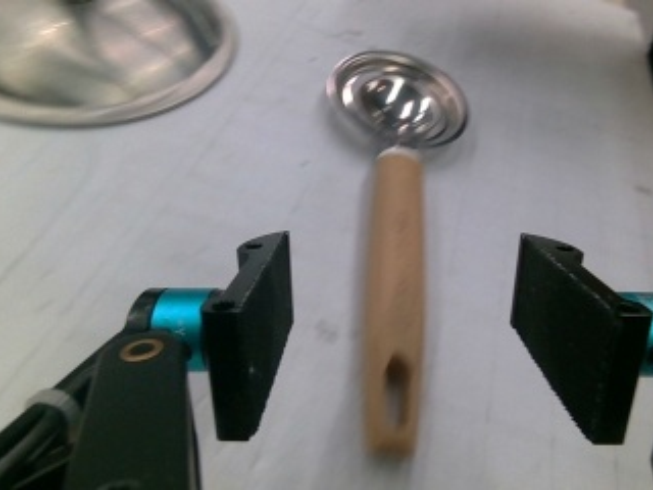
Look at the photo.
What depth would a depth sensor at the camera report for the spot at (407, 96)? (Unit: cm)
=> 23.5cm
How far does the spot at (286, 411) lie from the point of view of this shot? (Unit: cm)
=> 14.6cm
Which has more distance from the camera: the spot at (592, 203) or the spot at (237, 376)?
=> The spot at (592, 203)
